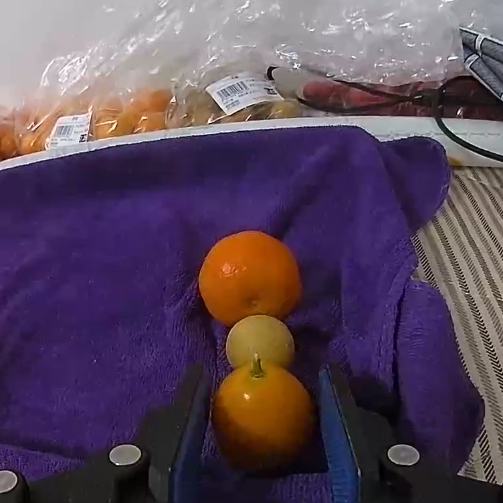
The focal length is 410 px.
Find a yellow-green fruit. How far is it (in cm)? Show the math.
Position in the image: (257, 335)
Edges: (226, 341), (293, 340)
Apparent span = sqrt((293 - 226)^2 + (341 - 340)^2) = 67 px
Real span: about 2.3 cm
Depth = focal length * real span / apparent span = 410 * 2.3 / 67 = 14.1 cm
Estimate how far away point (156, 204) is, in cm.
24.7
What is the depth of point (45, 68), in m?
0.36
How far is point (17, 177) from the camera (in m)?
0.26
